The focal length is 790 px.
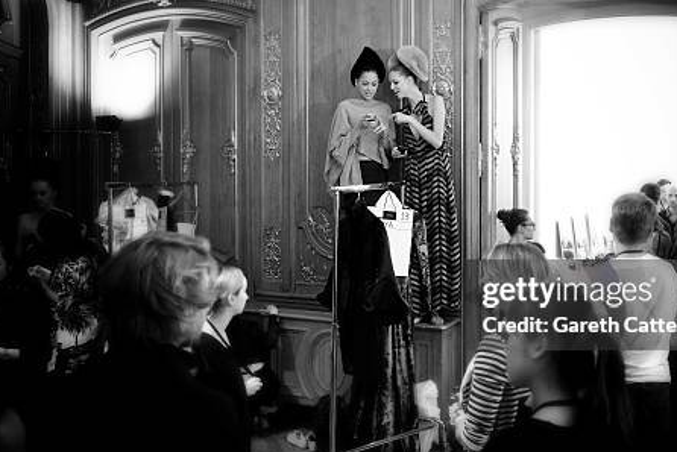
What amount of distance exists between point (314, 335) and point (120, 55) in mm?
2356

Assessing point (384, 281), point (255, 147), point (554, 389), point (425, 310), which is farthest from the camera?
point (255, 147)

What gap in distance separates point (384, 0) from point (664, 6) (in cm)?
150

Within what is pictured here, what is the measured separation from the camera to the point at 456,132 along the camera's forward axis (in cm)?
425

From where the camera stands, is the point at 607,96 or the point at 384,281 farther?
the point at 607,96

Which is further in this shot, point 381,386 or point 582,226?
point 582,226

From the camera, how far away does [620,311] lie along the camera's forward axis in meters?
2.14

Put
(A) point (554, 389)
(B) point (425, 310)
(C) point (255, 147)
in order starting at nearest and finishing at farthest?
(A) point (554, 389)
(B) point (425, 310)
(C) point (255, 147)

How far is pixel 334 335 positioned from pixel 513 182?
65.0 inches

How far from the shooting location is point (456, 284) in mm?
4063

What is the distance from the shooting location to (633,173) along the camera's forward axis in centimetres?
427

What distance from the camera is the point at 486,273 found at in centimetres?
206

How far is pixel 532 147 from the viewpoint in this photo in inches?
179

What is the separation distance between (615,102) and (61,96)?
3.55 metres

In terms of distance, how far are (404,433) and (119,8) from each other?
3383mm

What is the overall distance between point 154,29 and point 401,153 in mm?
2118

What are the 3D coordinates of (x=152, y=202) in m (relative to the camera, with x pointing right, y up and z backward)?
(-1.16, 0.15, -5.05)

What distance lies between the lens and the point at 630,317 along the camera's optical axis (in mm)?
2243

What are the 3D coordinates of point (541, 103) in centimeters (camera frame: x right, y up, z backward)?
(117, 71, -453)

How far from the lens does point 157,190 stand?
5.21m

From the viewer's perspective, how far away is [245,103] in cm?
492

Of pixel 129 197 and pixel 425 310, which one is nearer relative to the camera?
pixel 425 310

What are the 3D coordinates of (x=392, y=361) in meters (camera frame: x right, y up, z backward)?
(0.24, -0.61, -3.59)
